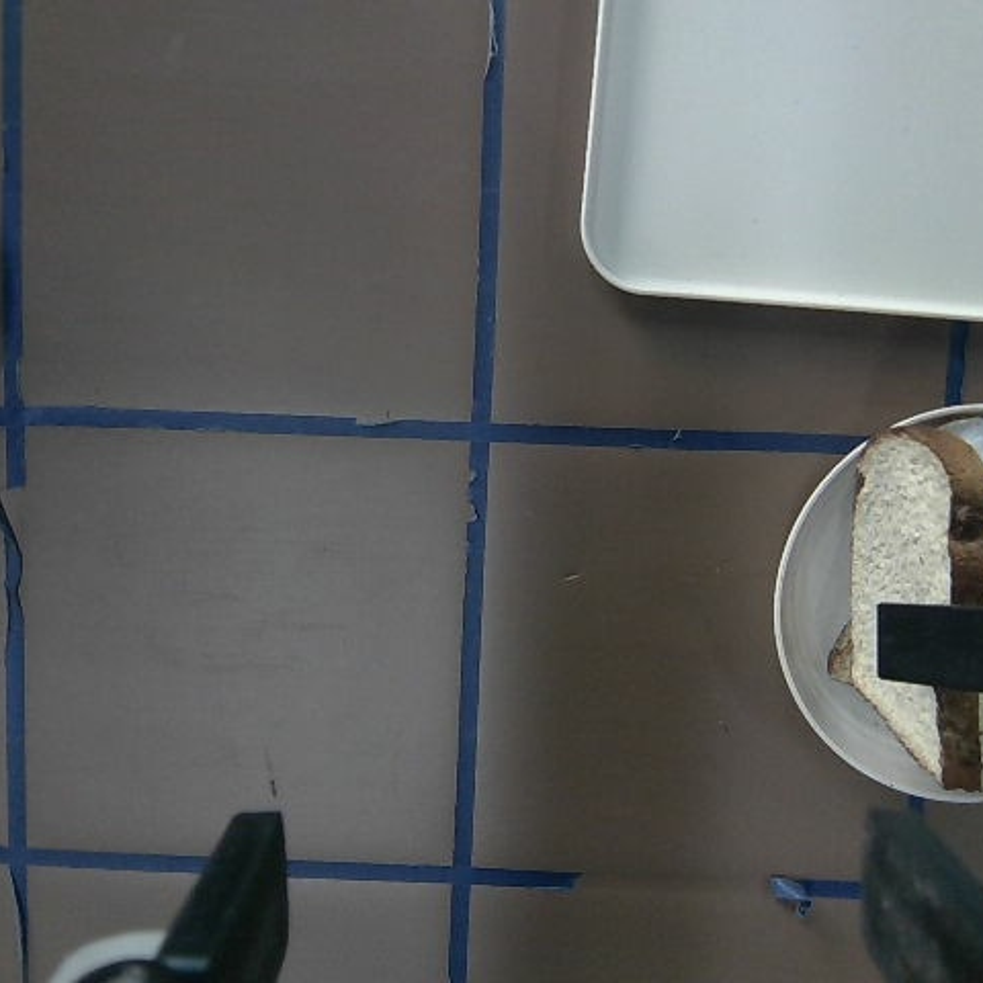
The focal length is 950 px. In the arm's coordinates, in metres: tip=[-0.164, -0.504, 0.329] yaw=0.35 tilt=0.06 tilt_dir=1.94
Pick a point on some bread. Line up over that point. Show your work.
Bread: at (922, 551)
Going straight down, the gripper lands at: (523, 573)
Gap right in the picture ≈ 0.175 m
Gap up in the picture ≈ 0.015 m
Picture right, in the arm's axes = (cos(yaw), sin(yaw)) = (cos(0.35), sin(0.35)) = (0.939, 0.343)
Picture up, in the arm's axes = (-sin(yaw), cos(yaw)) = (-0.343, 0.939)
Move = gap right × picture right + gap up × picture up = 0.175 × (0.939, 0.343) + 0.015 × (-0.343, 0.939) = (0.159, 0.074) m
Target = tip + move = (-0.164, -0.504) + (0.159, 0.074) = (-0.005, -0.430) m
Distance to move = √(0.159² + 0.074²) = 0.175 m
Lined up to begin with (within 0.02 m)? 0.175 ≥ 0.02, so no
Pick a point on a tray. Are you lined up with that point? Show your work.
Tray: at (852, 154)
Going straight down, the gripper lands at: (523, 573)
Gap right in the picture ≈ 0.168 m
Gap up in the picture ≈ 0.207 m
Picture right, in the arm's axes = (cos(yaw), sin(yaw)) = (cos(0.35), sin(0.35)) = (0.939, 0.343)
Picture up, in the arm's axes = (-sin(yaw), cos(yaw)) = (-0.343, 0.939)
Move = gap right × picture right + gap up × picture up = 0.168 × (0.939, 0.343) + 0.207 × (-0.343, 0.939) = (0.087, 0.252) m
Target = tip + move = (-0.164, -0.504) + (0.087, 0.252) = (-0.077, -0.252) m
Distance to move = √(0.087² + 0.252²) = 0.267 m
Lined up (within 0.02 m)? 0.267 ≥ 0.02, so no
